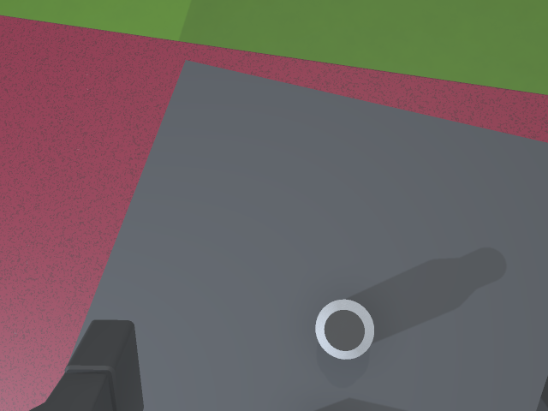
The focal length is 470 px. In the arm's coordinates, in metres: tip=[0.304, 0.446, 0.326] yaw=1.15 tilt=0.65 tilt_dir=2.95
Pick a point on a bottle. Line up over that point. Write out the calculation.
Bottle: pixel (344, 329)
Going straight down, the gripper lands at: (345, 331)
Error right in the picture ≈ 0.000 m
Error up in the picture ≈ 0.002 m
Picture right, in the arm's axes = (cos(yaw), sin(yaw)) = (cos(1.15), sin(1.15)) = (0.408, 0.913)
Picture up, in the arm's axes = (-sin(yaw), cos(yaw)) = (-0.913, 0.408)
Move = error right · picture right + error up · picture up = 0.000 · (0.408, 0.913) + 0.002 · (-0.913, 0.408) = (-0.002, 0.001) m
Target = tip + move = (0.304, 0.446) + (-0.002, 0.001) = (0.302, 0.447) m
Length of the move = √((-0.002)² + 0.001²) = 0.002 m
Lined up before moving (within 0.02 m)? 0.002 < 0.02, so yes
